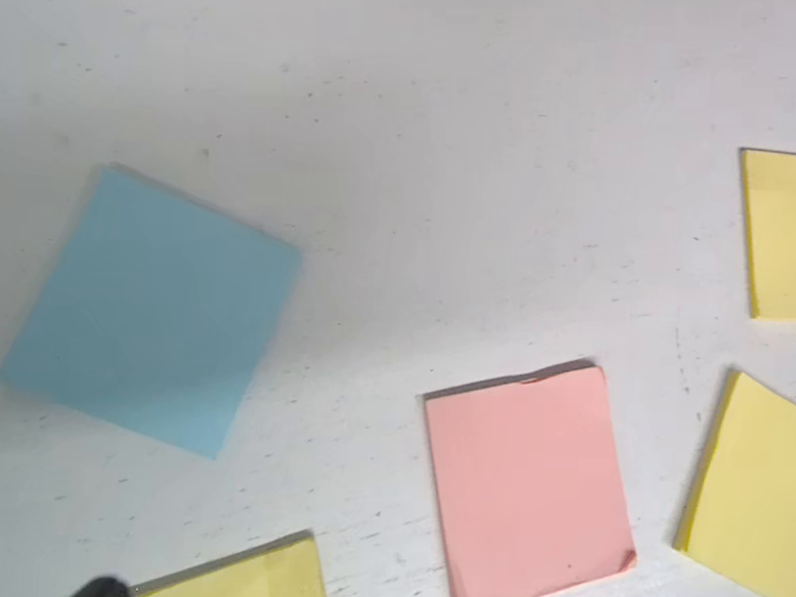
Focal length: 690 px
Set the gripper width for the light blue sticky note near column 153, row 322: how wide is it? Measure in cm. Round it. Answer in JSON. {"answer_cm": 8}
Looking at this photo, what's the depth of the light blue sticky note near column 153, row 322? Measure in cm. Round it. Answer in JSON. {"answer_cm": 25}
